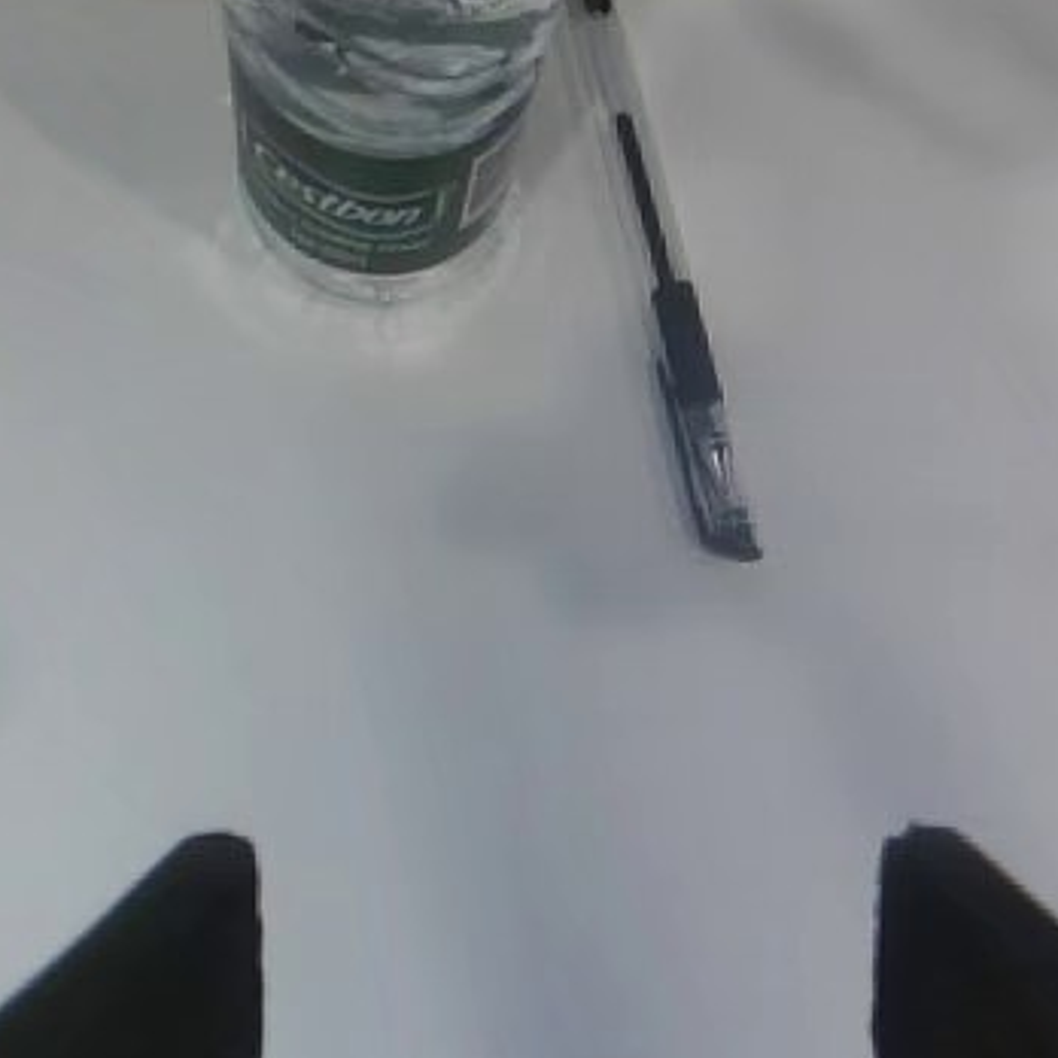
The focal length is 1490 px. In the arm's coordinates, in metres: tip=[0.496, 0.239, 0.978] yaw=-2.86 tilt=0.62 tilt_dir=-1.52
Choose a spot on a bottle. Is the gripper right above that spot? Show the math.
Bottle: at (387, 47)
Where the gripper would land: (401, 911)
Gap right in the picture ≈ -0.015 m
Gap up in the picture ≈ 0.139 m
Picture right, in the arm's axes = (cos(yaw), sin(yaw)) = (cos(-2.86), sin(-2.86)) = (-0.961, -0.278)
Picture up, in the arm's axes = (-sin(yaw), cos(yaw)) = (0.278, -0.961)
Move = gap right * picture right + gap up * picture up = -0.015 * (-0.961, -0.278) + 0.139 * (0.278, -0.961) = (0.053, -0.129) m
Target = tip + move = (0.496, 0.239) + (0.053, -0.129) = (0.549, 0.110) m
Distance to move = sqrt(0.053^2 + (-0.129)^2) = 0.139 m
Lined up (within 0.02 m)? 0.139 >= 0.02, so no
